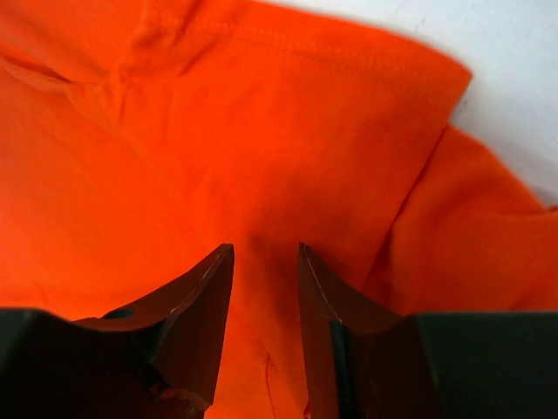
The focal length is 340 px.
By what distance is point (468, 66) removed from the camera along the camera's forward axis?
0.408 ft

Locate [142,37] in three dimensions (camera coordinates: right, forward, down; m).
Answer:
(-0.070, 0.174, -0.091)

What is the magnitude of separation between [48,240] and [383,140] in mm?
257

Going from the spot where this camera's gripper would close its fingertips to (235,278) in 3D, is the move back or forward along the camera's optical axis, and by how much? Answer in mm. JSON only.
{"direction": "forward", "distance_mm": 21}

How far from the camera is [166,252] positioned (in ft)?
0.666

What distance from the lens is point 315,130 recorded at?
5.70 inches

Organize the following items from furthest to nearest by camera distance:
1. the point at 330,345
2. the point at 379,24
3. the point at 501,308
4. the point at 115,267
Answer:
the point at 115,267
the point at 379,24
the point at 501,308
the point at 330,345

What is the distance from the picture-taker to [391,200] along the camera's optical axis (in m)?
0.133

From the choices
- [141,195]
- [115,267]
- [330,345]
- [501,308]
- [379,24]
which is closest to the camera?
[330,345]

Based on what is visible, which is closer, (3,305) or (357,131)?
(357,131)

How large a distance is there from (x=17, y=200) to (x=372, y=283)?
0.284 metres

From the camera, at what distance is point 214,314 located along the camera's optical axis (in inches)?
4.24

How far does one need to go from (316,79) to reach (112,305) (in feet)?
0.653

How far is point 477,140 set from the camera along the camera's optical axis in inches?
4.74

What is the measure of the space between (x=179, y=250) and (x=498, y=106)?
0.551 feet

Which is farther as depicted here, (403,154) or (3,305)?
(3,305)

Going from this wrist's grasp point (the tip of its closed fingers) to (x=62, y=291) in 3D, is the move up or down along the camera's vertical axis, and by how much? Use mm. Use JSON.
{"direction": "down", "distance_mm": 42}

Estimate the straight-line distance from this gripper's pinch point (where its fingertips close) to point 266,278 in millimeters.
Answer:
19

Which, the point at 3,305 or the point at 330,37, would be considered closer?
the point at 330,37

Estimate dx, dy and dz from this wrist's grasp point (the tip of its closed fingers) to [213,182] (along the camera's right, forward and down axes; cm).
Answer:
(-2.7, 2.2, -3.3)

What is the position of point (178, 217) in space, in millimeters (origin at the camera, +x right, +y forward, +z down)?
(-57, 194, 2)

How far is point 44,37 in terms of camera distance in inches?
8.41

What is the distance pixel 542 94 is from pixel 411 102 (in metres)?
0.042

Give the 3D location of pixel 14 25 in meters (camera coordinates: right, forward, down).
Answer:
(-0.176, 0.225, -0.125)

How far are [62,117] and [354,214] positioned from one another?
0.206m

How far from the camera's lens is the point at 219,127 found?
6.53 inches

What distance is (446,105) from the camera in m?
0.122
